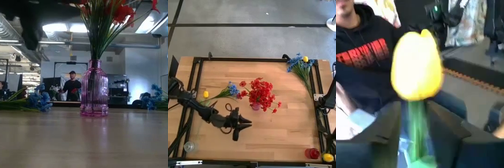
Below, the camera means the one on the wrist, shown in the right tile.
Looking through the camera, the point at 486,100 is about 1.82 m away.
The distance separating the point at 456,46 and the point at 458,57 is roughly 0.52 m.
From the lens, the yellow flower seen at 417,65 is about 0.11 m away.
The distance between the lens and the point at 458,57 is 2.83 m.
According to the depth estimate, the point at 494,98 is 1.83 m from the camera.
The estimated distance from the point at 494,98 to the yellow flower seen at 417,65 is 1.91 m.
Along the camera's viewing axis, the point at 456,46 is 3.26 m out.
